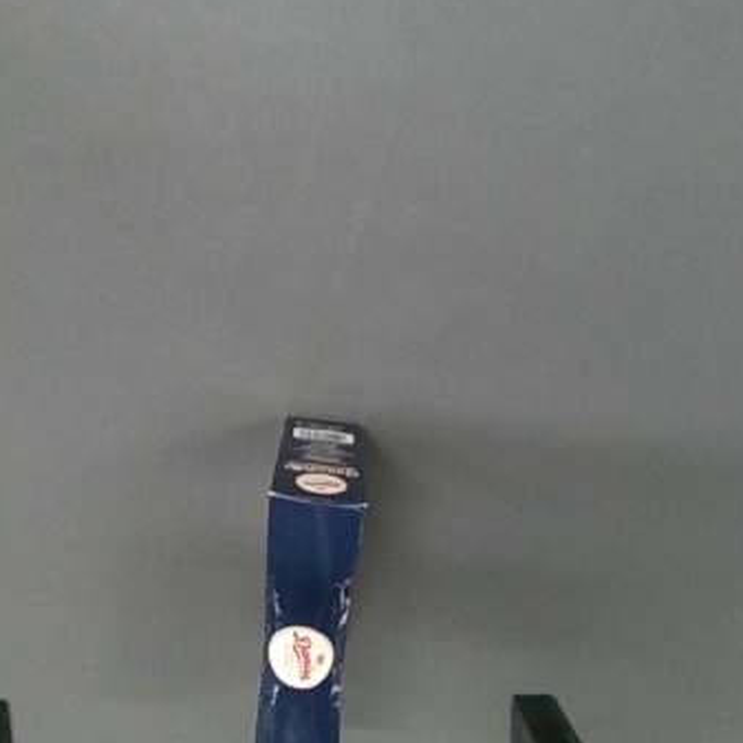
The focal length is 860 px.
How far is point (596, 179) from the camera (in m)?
0.423
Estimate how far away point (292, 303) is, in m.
0.448
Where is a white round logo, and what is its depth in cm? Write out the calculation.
Position in the image: (300, 658)
Edges: (277, 632), (323, 677)
Span in pixels = sqrt((323 - 277)^2 + (677 - 632)^2) = 64 px
Real span ≈ 2.8 cm
Depth = focal length * real span / span in pixels = 860 * 2.8 / 64 = 37.6 cm
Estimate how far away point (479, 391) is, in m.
0.462
